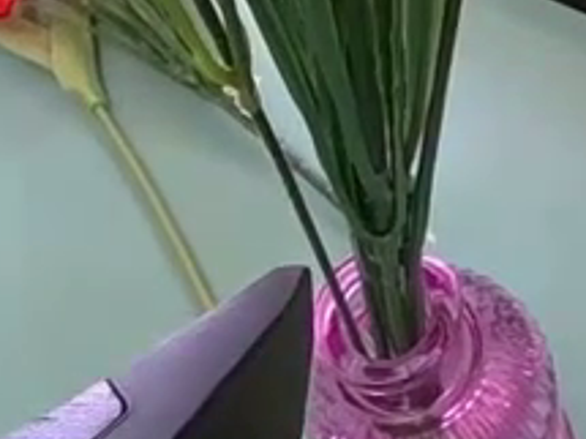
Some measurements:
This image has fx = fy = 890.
The point at (208, 104) is how far from the pink vase located at (437, 429)? A rough figure will do. Answer in a sentence.
Going straight from the pink vase located at (437, 429) to the point at (208, 104) covers 0.24 meters.
Judge whether the pink vase located at (437, 429) lies more than 0.1 meters away from the camera.
Yes
How far does the camera sit from the point at (208, 104)? A rough figure will do. Answer in a sentence.
The estimated depth of the point at (208, 104) from the camera is 0.39 meters.
